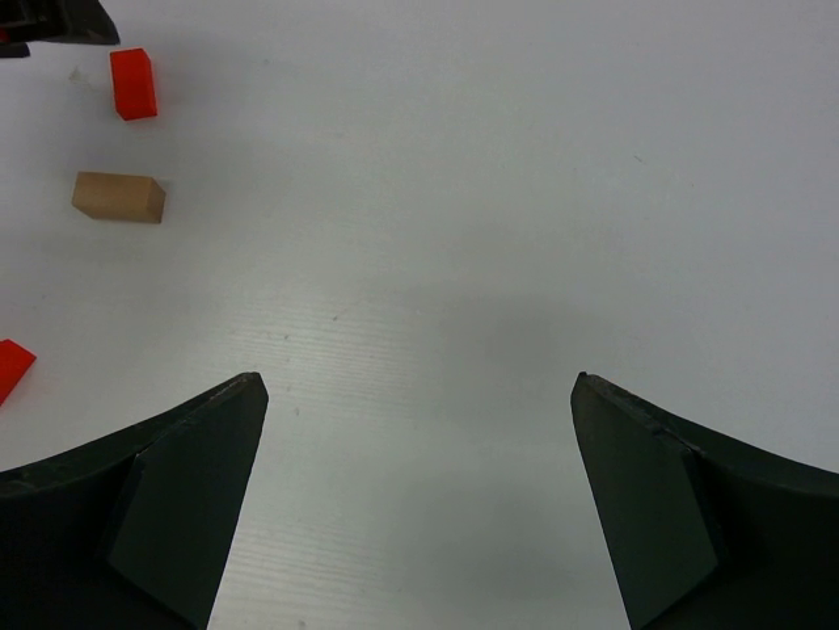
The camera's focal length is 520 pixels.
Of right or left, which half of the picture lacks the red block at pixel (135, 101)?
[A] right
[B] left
A

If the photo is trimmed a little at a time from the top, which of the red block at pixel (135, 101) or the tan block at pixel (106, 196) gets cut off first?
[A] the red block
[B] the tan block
A

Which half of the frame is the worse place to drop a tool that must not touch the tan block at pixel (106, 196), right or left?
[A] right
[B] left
B

